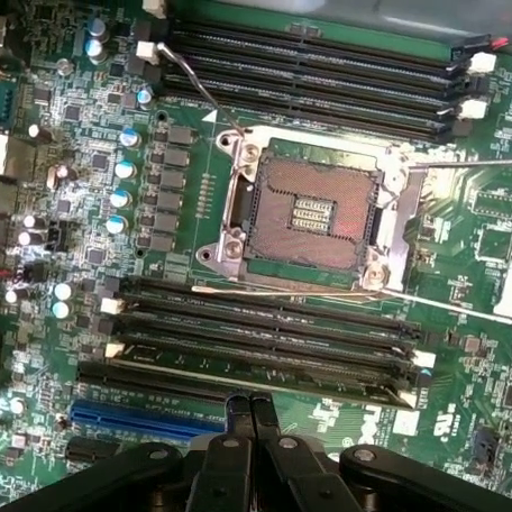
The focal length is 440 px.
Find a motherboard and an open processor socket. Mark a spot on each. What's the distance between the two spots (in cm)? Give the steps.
Motherboard: pixel (83, 167), depth ≈ 21.5 cm
Open processor socket: pixel (307, 212), depth ≈ 21.5 cm
Difference across the image ≈ 11.1 cm
Depth difference = 21.5 - 21.5 = 0.0 cm
Total distance = √(difference across the image² + depth difference²) = √(11.1² + 0.0²) = 11.1 cm
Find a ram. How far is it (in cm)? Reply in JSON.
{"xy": [307, 380], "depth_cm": 20.4}
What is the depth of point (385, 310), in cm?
21.8
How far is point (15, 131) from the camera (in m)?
0.215
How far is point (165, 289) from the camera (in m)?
0.214
